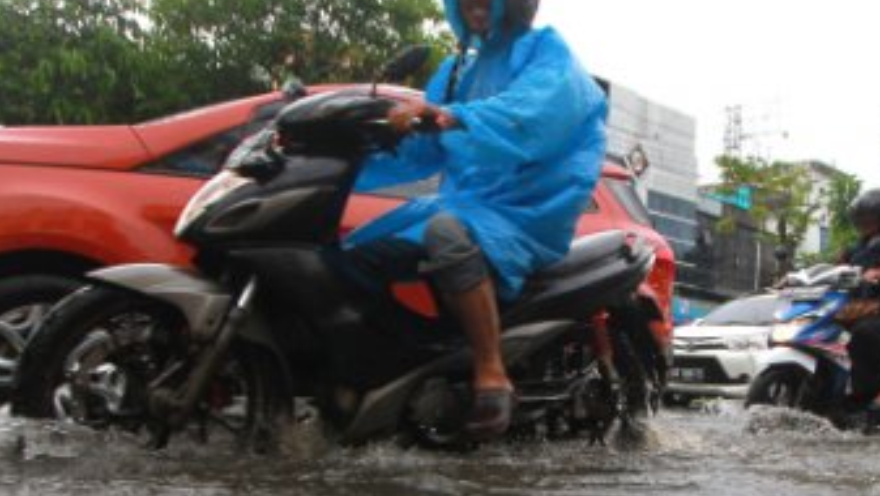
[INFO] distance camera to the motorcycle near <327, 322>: 392 cm
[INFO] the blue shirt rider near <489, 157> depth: 398 cm
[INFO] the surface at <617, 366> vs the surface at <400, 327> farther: the surface at <617, 366>
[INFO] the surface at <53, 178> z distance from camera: 451 cm
